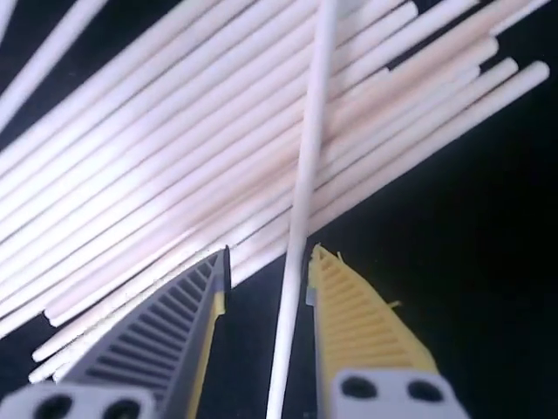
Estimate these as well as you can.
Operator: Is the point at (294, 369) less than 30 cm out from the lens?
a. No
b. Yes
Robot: b.
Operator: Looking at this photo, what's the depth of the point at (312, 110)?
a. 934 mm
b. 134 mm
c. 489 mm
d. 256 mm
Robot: b.
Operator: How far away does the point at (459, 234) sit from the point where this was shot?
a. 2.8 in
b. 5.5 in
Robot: b.
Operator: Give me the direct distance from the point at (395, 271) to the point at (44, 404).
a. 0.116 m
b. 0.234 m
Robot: a.
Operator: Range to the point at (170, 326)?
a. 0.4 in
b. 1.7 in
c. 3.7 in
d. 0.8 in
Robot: c.
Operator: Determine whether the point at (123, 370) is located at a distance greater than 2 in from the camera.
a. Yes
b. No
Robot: a.
